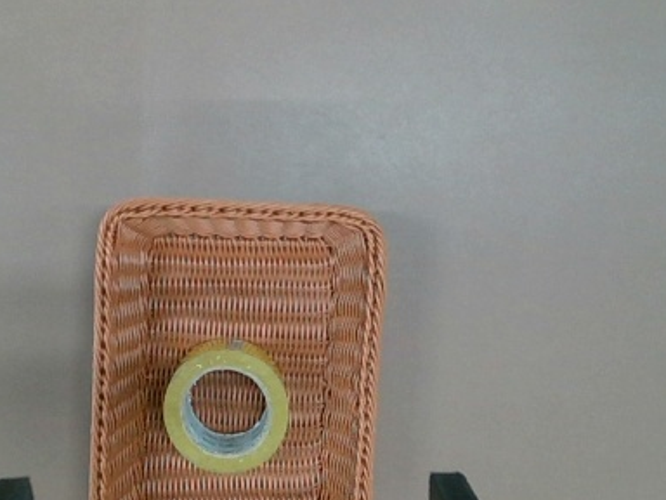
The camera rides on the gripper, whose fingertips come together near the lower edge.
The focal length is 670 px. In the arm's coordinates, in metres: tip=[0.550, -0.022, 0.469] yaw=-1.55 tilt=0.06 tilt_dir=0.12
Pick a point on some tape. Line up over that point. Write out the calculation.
Tape: pixel (208, 448)
Going straight down, the gripper lands at: (263, 276)
Error right in the image ≈ -0.049 m
Error up in the image ≈ -0.147 m
Image right, in the arm's axes = (cos(yaw), sin(yaw)) = (cos(-1.55), sin(-1.55)) = (0.021, -1.000)
Image up, in the arm's axes = (-sin(yaw), cos(yaw)) = (1.000, 0.021)
Move = error right · image right + error up · image up = -0.049 · (0.021, -1.000) + (-0.147) · (1.000, 0.021) = (-0.148, 0.046) m
New position = tip + move = (0.550, -0.022) + (-0.148, 0.046) = (0.402, 0.024) m
Distance to move = √((-0.148)² + 0.046²) = 0.155 m
Already lined up (within 0.02 m)? 0.155 ≥ 0.02, so no
